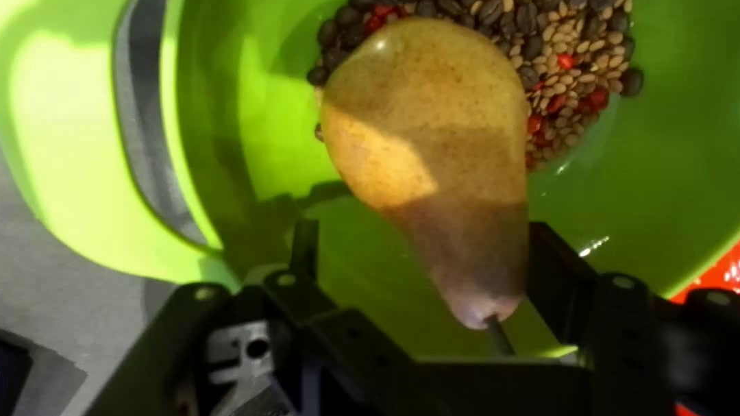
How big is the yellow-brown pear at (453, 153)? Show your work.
True size ≈ 7.6 cm
Endpoints: (363, 44), (526, 242)
Size in pixels = √((526 − 363)² + (242 − 44)²) = 256 px
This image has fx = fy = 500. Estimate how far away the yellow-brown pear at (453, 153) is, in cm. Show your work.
Depth = focal length × true size ÷ size in pixels = 500 × 7.6 ÷ 256 = 14.8 cm
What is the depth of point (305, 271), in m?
0.129
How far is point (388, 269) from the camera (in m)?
0.194
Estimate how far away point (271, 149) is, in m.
0.183
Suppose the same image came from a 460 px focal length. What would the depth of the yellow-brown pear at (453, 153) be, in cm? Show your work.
Depth = focal length × true size ÷ size in pixels = 460 × 7.6 ÷ 256 = 13.7 cm
